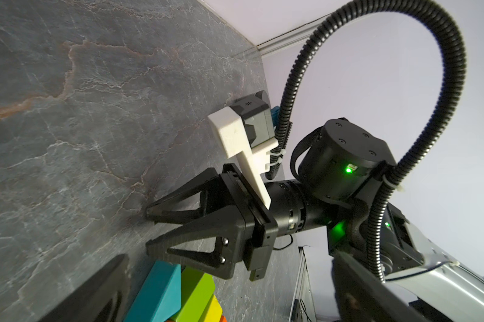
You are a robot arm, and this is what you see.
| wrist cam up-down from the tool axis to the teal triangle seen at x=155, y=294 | down: 9.3 cm |
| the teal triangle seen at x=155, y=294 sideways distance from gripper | left: 6.0 cm |
